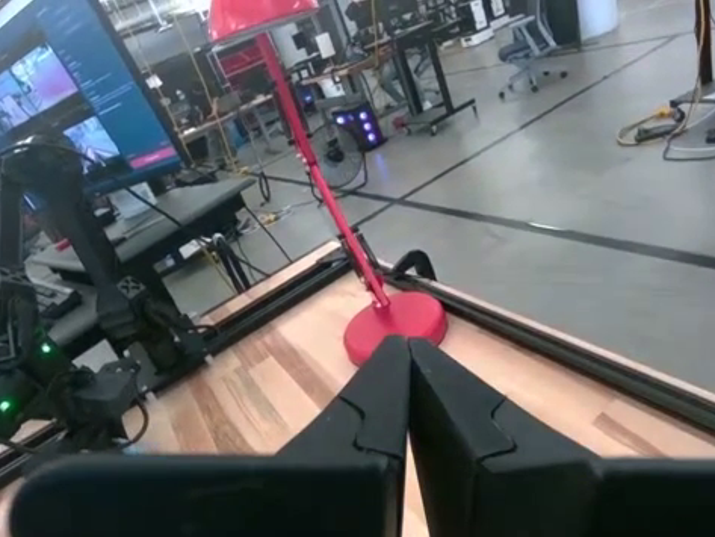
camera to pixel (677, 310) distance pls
1.74 m

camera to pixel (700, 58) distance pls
2.99 m

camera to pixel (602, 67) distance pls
4.69 m

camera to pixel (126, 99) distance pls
0.99 m

